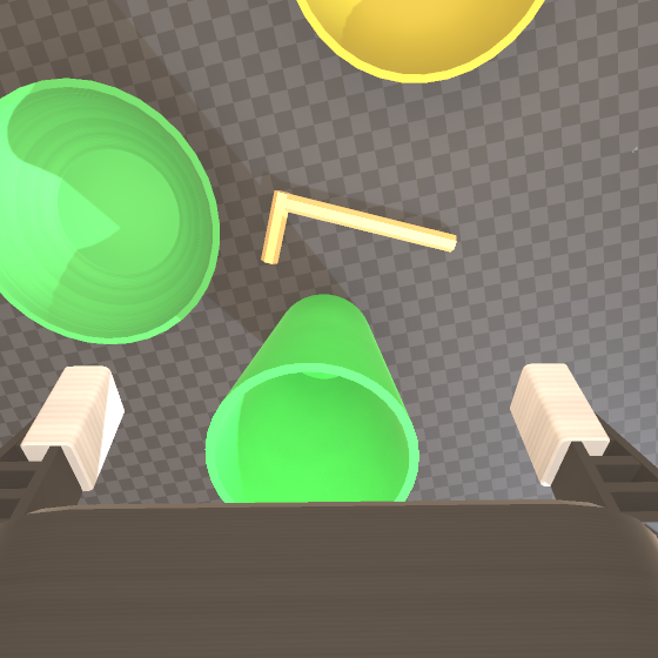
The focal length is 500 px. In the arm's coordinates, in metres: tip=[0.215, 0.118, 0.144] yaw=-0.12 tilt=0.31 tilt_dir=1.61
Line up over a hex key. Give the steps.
Hex key: at (346, 219)
Going straight down, the gripper lands at: (331, 268)
Offset right in the image ~ 0.006 m
Offset up in the image ~ 0.025 m
Image right, in the arm's axes = (cos(yaw), sin(yaw)) = (cos(-0.12), sin(-0.12)) = (0.993, -0.120)
Image up, in the arm's axes = (-sin(yaw), cos(yaw)) = (0.120, 0.993)
Move = offset right * image right + offset up * image up = 0.006 * (0.993, -0.120) + 0.025 * (0.120, 0.993) = (0.009, 0.024) m
Target = tip + move = (0.215, 0.118) + (0.009, 0.024) = (0.224, 0.142) m
Distance to move = sqrt(0.009**2 + 0.024**2) = 0.026 m
Lined up before the move (within 0.02 m)? 0.026 >= 0.02, so no
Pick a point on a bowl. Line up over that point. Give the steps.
Bowl: at (101, 213)
Going straight down, the gripper lands at: (331, 268)
Offset right in the image ~ -0.109 m
Offset up in the image ~ 0.026 m
Image right, in the arm's axes = (cos(yaw), sin(yaw)) = (cos(-0.12), sin(-0.12)) = (0.993, -0.120)
Image up, in the arm's axes = (-sin(yaw), cos(yaw)) = (0.120, 0.993)
Move = offset right * image right + offset up * image up = -0.109 * (0.993, -0.120) + 0.026 * (0.120, 0.993) = (-0.105, 0.039) m
Target = tip + move = (0.215, 0.118) + (-0.105, 0.039) = (0.110, 0.157) m
Distance to move = sqrt((-0.105)**2 + 0.039**2) = 0.112 m
Lined up before the move (within 0.02 m)? 0.112 >= 0.02, so no
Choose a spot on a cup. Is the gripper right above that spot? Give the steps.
Cup: at (314, 416)
Going straight down, the gripper lands at: (331, 268)
Offset right in the image ~ -0.007 m
Offset up in the image ~ -0.061 m
Image right, in the arm's axes = (cos(yaw), sin(yaw)) = (cos(-0.12), sin(-0.12)) = (0.993, -0.120)
Image up, in the arm's axes = (-sin(yaw), cos(yaw)) = (0.120, 0.993)
Move = offset right * image right + offset up * image up = -0.007 * (0.993, -0.120) + (-0.061) * (0.120, 0.993) = (-0.014, -0.060) m
Target = tip + move = (0.215, 0.118) + (-0.014, -0.060) = (0.201, 0.058) m
Distance to move = sqrt((-0.014)**2 + (-0.060)**2) = 0.062 m
Lined up (within 0.02 m)? 0.062 >= 0.02, so no
